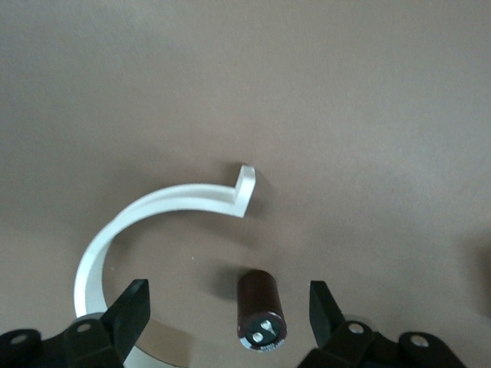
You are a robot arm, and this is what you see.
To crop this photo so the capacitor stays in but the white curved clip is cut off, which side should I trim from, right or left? left
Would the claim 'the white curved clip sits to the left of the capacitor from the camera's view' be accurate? yes
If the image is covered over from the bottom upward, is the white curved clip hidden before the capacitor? no
